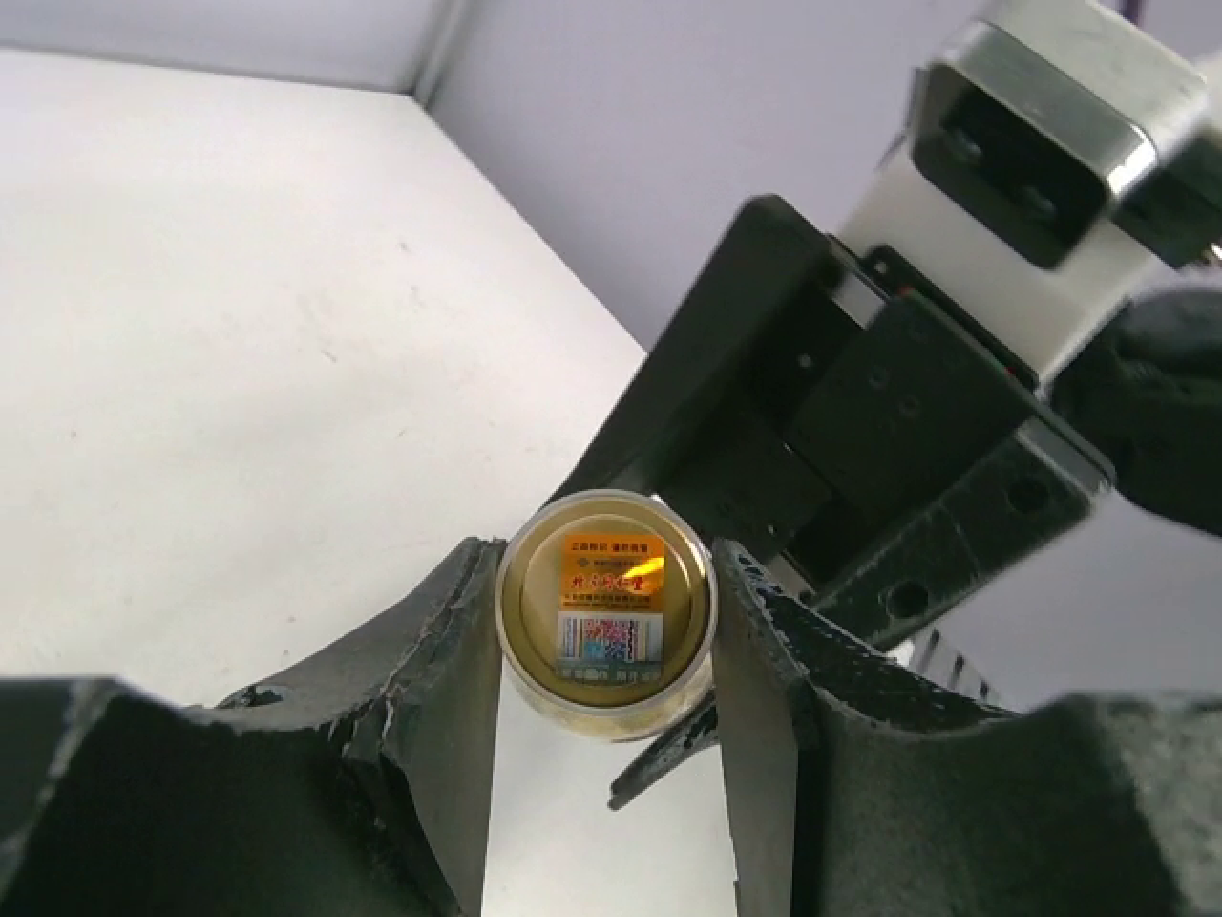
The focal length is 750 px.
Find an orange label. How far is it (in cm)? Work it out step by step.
Location: (608, 572)
Edges: (562, 569), (663, 575)
Apparent span = √((663 - 562)² + (575 - 569)²) = 101 px
True span ≈ 1.8 cm
Depth = focal length × true span / apparent span = 750 × 1.8 / 101 = 13.4 cm
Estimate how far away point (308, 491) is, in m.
0.393
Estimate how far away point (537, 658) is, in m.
0.130
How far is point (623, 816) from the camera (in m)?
0.376
